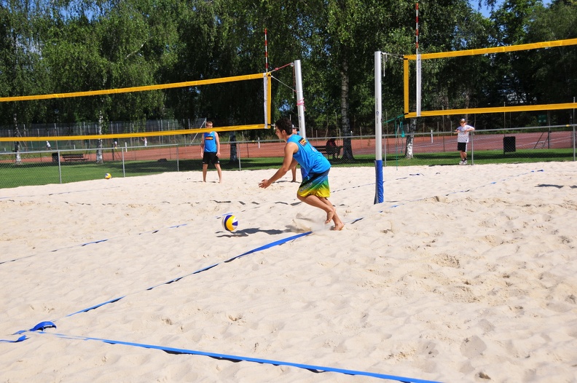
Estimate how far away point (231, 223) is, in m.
6.230
